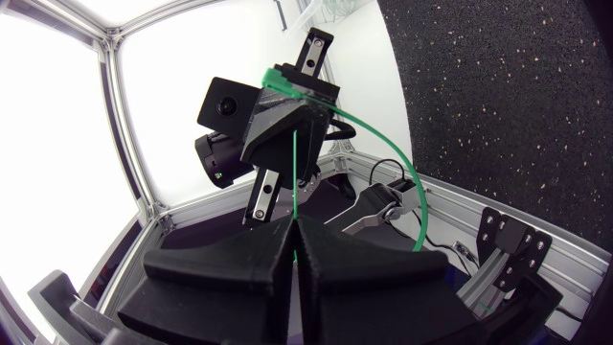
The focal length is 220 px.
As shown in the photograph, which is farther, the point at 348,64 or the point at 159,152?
the point at 159,152

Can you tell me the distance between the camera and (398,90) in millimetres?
449

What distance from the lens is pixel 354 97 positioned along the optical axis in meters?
0.650

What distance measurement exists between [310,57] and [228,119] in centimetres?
9.9

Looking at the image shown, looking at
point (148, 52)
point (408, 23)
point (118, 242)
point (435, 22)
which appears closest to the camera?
point (435, 22)

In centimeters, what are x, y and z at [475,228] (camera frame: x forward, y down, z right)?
(29.6, 12.8, 34.0)

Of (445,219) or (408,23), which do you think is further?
(445,219)

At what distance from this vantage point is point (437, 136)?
1.230 ft

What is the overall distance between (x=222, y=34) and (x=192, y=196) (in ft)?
1.946

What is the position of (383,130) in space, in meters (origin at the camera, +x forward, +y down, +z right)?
(0.564, -0.085, 0.238)

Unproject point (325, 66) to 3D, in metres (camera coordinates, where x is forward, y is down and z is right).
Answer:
(0.721, -0.338, 0.100)

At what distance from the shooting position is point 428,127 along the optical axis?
39.1 centimetres

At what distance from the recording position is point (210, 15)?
0.603 m

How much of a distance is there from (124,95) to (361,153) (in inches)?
34.46

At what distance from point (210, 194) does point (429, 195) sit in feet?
2.252

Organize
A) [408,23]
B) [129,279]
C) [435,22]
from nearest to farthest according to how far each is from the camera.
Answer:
[435,22]
[408,23]
[129,279]

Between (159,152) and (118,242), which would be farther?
(159,152)

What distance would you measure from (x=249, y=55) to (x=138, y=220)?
0.681m

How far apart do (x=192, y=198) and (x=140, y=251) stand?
0.297 meters

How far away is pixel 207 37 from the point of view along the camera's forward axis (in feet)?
2.040

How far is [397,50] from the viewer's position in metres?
0.386

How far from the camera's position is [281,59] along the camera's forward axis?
71.3 cm

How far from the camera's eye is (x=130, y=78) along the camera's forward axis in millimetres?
566
